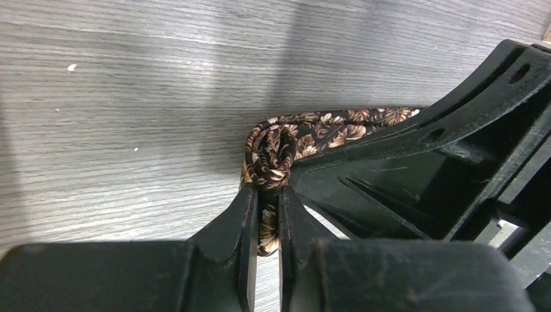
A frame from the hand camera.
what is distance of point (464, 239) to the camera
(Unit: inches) 4.7 in
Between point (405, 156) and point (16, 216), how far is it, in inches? 6.7 in
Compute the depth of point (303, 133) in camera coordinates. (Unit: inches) 7.4 in
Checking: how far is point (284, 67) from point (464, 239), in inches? 4.7 in
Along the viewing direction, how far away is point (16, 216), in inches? 5.4 in
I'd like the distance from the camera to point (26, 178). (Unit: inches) 5.2 in
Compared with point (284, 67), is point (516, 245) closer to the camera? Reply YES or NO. YES
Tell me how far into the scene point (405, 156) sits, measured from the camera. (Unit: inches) 5.1 in
